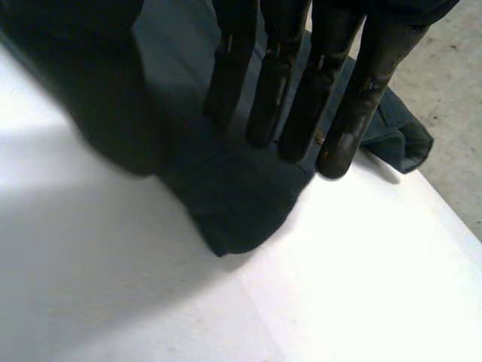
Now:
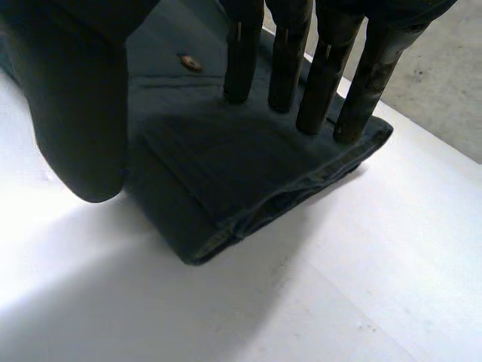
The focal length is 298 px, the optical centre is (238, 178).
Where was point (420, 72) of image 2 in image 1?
[435, 117]
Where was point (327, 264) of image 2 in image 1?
[255, 276]
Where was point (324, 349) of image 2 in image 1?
out of view
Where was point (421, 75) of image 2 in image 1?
[435, 119]
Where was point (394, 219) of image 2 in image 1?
[357, 251]
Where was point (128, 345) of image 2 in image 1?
out of view
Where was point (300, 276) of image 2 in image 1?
[211, 280]
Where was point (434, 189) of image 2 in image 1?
[413, 236]
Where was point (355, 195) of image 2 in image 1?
[322, 213]
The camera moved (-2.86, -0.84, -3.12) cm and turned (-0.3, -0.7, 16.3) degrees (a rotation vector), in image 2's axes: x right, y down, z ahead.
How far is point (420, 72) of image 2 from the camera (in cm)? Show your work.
Same point in image 1: (435, 117)
Lens distortion: small
Without the rotation = (435, 117) rotated by (0.3, 0.7, -16.3) degrees = (415, 61)
Disparity in y = 61 - 72 = -11 px
Pixels from centre = 61 - 178 = -117 px
Depth = (focal length * move down - pixels from centre * move ahead) / disparity = (298 * (-0.84) - (-117) * (-3.12)) / (-11) = (-250.32 - 365.04) / (-11) = -615.36 / (-11) = 55.9 cm
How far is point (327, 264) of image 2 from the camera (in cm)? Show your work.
Same point in image 1: (255, 276)
Lens distortion: small
Without the rotation = (255, 276) rotated by (0.3, 0.7, -16.3) degrees = (285, 265)
Disparity in x = 285 - 327 = -42 px
Pixels from centre = 285 - 238 = 47 px
Depth = (focal length * move right - pixels from centre * move ahead) / disparity = (298 * (-2.86) - 47 * (-3.12)) / (-42) = (-852.28 - (-146.64)) / (-42) = -705.64 / (-42) = 16.8 cm
